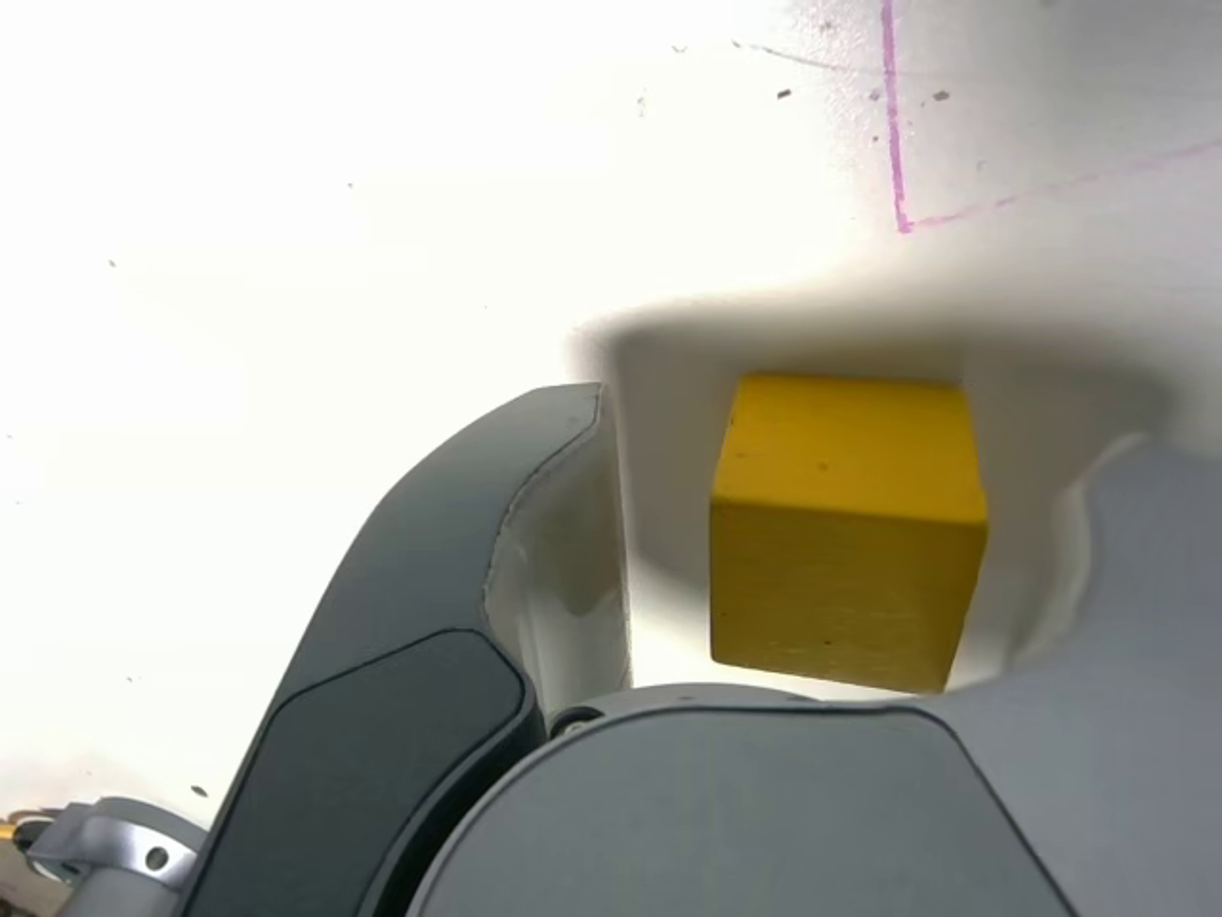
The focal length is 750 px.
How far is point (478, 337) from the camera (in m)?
0.158
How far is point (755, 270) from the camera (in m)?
0.133
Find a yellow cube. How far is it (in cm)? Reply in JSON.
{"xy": [850, 524], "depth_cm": 11.2}
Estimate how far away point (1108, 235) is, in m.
0.114
